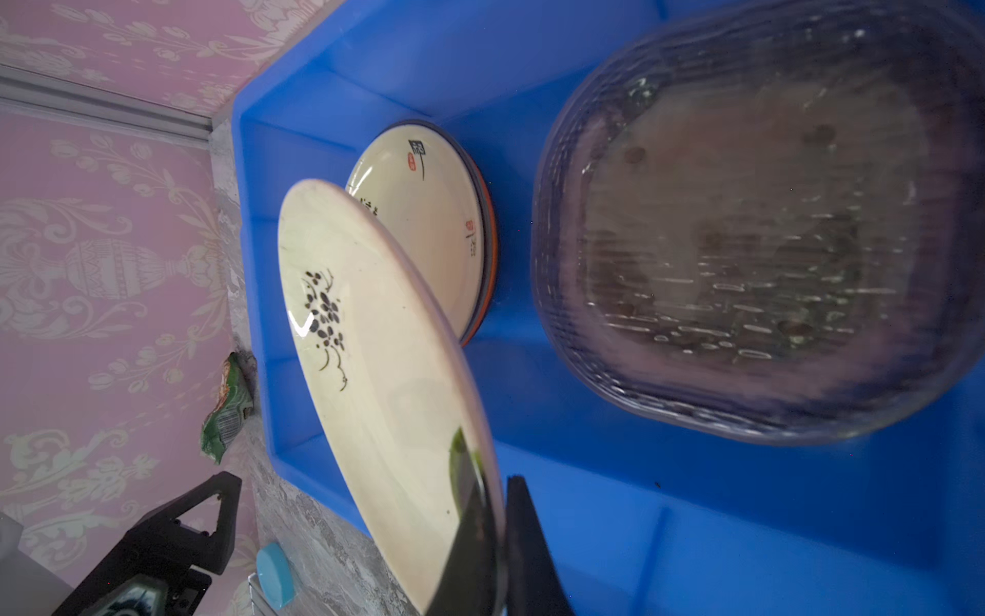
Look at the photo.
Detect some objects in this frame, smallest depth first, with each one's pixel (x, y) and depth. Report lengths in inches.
1. clear plastic container: [765, 223]; 5.4 in
2. white round plate: [391, 387]; 6.1 in
3. white round plate: [421, 188]; 9.1 in
4. green snack packet: [219, 428]; 18.7 in
5. blue round lid: [274, 576]; 19.6 in

